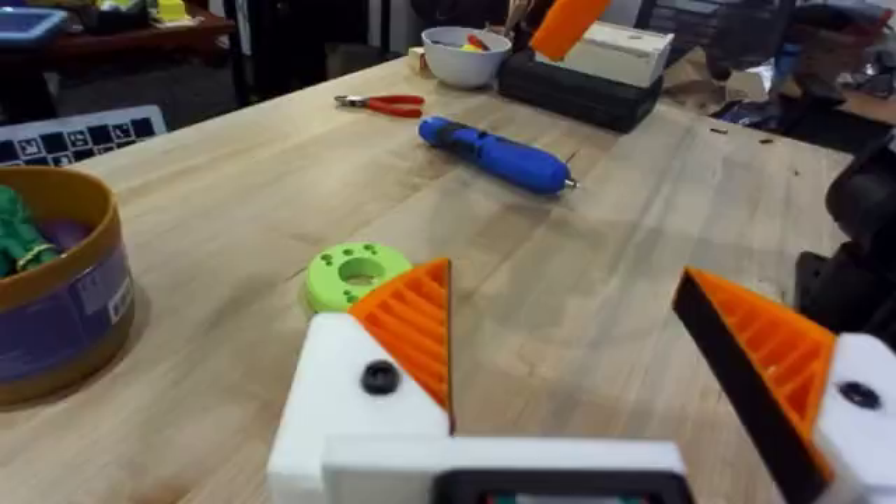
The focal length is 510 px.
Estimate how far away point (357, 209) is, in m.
0.531
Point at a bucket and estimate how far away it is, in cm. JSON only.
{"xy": [56, 280], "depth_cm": 28.2}
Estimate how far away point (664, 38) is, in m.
0.819
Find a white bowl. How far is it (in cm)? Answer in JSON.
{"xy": [464, 53], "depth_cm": 81.4}
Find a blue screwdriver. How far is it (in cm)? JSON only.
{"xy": [497, 151], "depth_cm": 59.5}
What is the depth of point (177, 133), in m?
0.636
